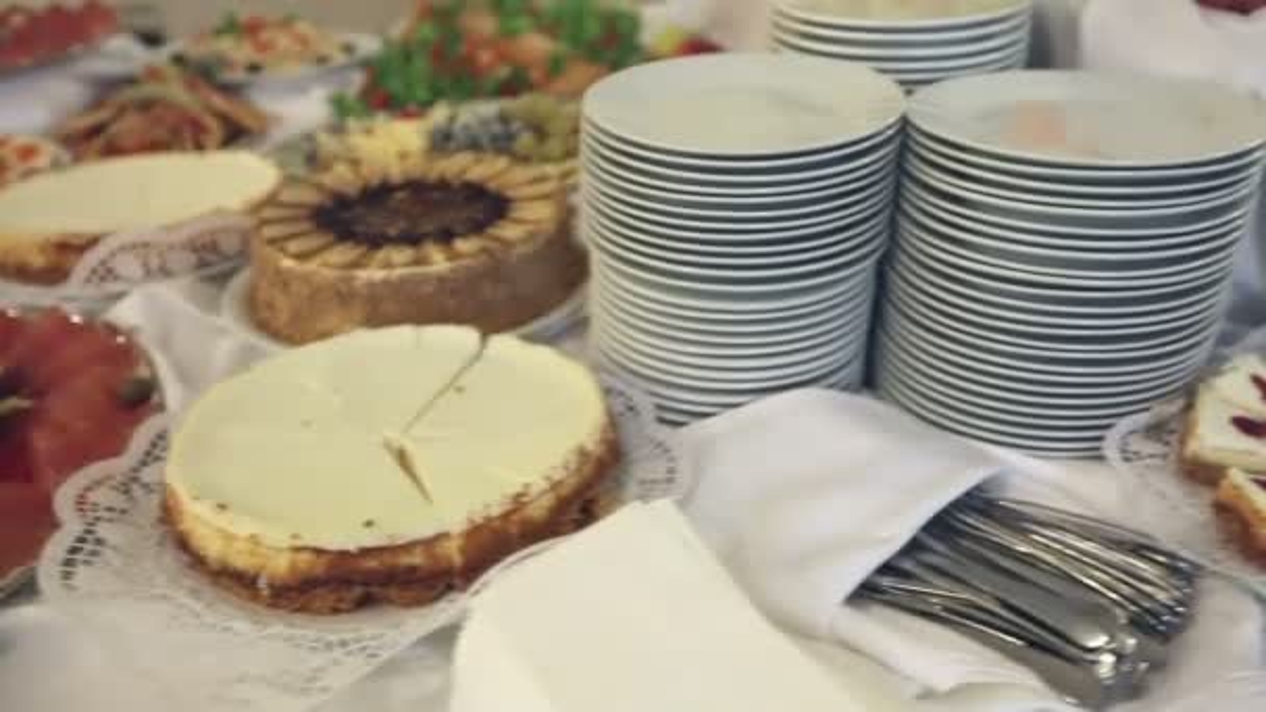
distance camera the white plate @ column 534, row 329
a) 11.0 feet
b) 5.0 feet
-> b
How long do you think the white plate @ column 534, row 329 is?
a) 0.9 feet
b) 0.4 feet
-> a
